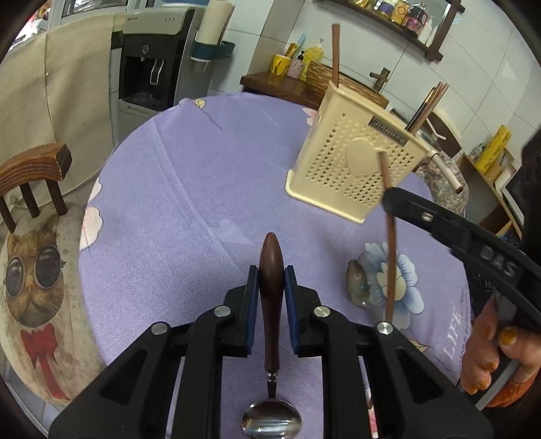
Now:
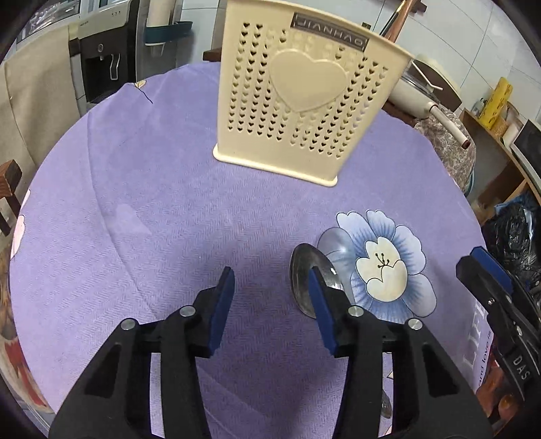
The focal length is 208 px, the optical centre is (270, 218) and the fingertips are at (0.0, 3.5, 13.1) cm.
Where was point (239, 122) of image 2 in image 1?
[314, 174]
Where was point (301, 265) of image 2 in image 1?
[350, 274]
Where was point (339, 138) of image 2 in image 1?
[374, 194]
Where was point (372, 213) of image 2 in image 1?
[385, 244]
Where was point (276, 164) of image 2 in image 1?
[329, 205]
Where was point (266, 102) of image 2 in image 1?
[338, 165]
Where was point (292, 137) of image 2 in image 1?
[346, 190]
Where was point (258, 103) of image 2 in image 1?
[332, 165]
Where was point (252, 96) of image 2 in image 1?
[330, 160]
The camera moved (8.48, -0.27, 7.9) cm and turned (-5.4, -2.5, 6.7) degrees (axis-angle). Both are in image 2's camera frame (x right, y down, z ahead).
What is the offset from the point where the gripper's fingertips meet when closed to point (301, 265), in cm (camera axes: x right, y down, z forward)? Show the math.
Same point in image 1: (350, 274)
Lens distortion: too large to triangulate
Depth by eye ≈ 13.4 cm
Right of the camera = (x − centre x) × depth / focal length = (301 − 270) × 13.4 / 208 = 2.0 cm
Down from the camera = (y − centre y) × depth / focal length = (265 − 218) × 13.4 / 208 = 3.0 cm
Offset = (right, down, depth) − fingertips = (2.0, 3.0, 13.4) − (0.0, 3.5, 13.1) = (2.0, -0.5, 0.3) cm
Between the fingers? maybe
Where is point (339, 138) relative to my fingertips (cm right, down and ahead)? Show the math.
Same point in image 1: (374, 194)
Lens distortion: too large to triangulate
Depth by eye ≈ 16.5 cm
Right of the camera ≈ 6.0 cm
Down from the camera ≈ -7.0 cm
Offset = (right, down, depth) − fingertips = (6.0, -7.0, 16.5) − (0.0, 3.5, 13.1) = (6.0, -10.5, 3.4) cm
Between the fingers? no
